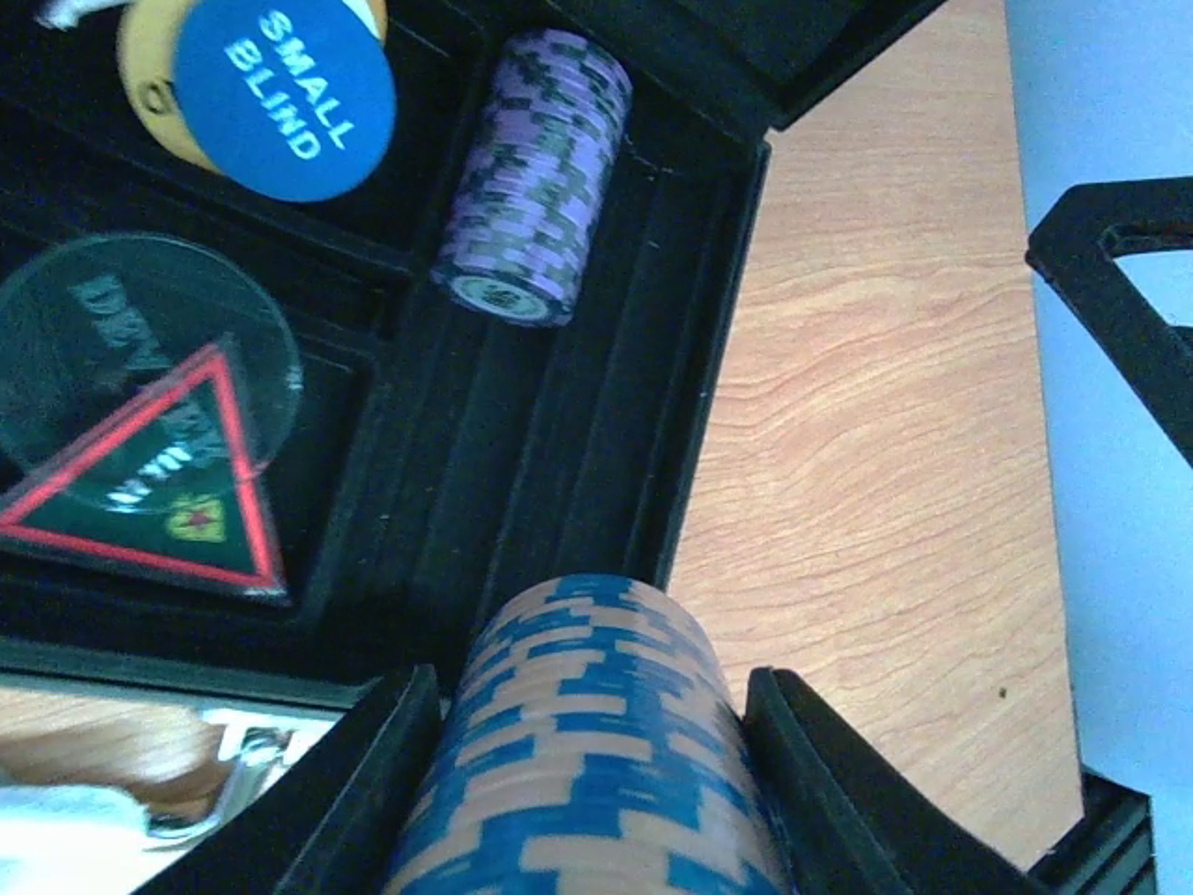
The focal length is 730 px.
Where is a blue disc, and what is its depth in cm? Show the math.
Pixel: (284, 82)
Edges: (179, 100), (396, 100)
Apparent size = 396 − 179 = 217 px
Actual size ≈ 4.8 cm
Depth = focal length × actual size / apparent size = 730 × 4.8 / 217 = 16.1 cm
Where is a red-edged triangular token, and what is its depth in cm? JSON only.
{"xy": [176, 442], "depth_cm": 16.4}
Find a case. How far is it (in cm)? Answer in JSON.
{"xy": [504, 457], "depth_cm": 21.6}
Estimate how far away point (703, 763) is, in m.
0.068
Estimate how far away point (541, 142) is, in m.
0.186
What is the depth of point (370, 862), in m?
0.067
